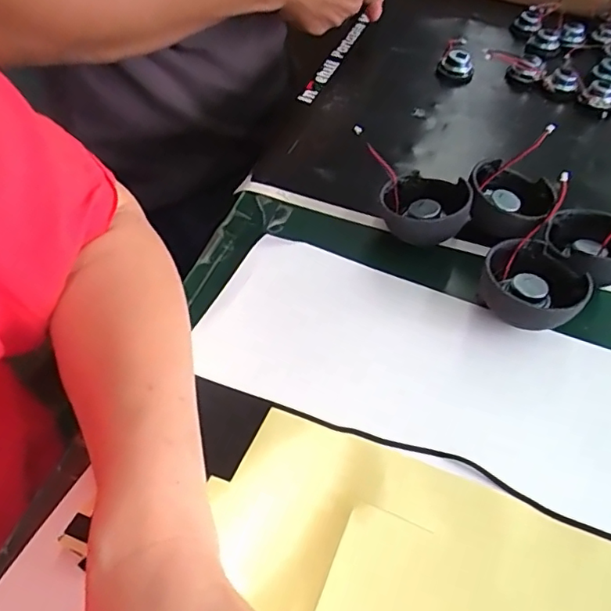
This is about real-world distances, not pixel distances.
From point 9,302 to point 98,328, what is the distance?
4.6 cm

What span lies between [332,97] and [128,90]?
214mm

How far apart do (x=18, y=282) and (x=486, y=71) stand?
51.1 centimetres

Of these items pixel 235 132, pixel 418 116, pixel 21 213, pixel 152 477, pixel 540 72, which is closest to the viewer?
pixel 152 477

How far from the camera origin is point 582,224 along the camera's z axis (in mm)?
387

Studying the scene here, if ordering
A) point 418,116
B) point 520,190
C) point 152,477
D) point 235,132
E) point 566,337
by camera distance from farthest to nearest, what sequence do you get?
point 235,132
point 418,116
point 520,190
point 566,337
point 152,477

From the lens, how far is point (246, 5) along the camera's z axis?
477 millimetres

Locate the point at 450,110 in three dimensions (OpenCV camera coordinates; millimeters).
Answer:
(139, -187, 527)

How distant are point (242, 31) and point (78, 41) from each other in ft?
0.712

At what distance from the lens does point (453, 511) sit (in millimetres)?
271

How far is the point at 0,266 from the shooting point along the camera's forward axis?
257 mm

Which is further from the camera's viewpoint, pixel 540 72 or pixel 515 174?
pixel 540 72

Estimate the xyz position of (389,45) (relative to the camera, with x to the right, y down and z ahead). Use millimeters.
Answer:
(94, -292, 614)

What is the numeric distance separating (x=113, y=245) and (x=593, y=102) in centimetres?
48.5

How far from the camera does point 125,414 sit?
22.7cm

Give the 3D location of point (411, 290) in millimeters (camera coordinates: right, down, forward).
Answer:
(71, -10, 370)

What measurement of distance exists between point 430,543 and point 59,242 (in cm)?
23.1

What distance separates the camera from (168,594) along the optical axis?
16.9cm

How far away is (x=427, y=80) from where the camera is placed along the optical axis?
22.26 inches

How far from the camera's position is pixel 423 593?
248mm

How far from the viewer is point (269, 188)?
0.424 metres

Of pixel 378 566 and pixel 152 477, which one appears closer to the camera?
pixel 152 477

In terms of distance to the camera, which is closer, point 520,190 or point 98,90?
point 520,190
